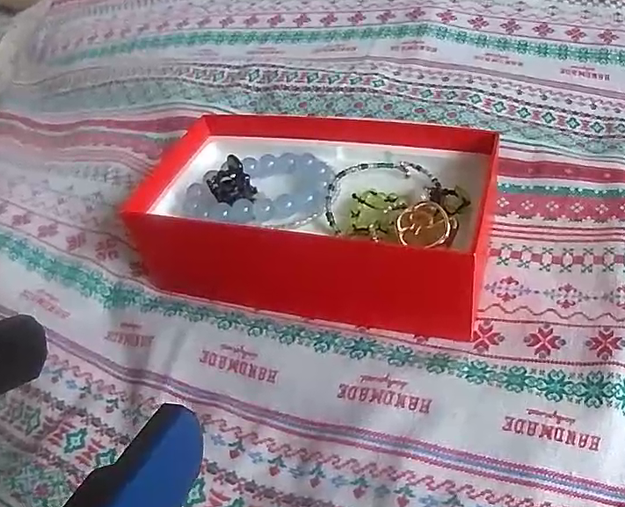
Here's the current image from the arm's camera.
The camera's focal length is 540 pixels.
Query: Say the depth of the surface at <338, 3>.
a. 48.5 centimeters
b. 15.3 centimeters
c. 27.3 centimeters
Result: a. 48.5 centimeters
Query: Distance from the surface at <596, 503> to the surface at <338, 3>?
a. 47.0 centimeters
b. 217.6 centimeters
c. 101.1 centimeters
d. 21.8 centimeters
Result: a. 47.0 centimeters
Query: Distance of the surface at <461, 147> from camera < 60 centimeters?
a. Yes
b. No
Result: a. Yes
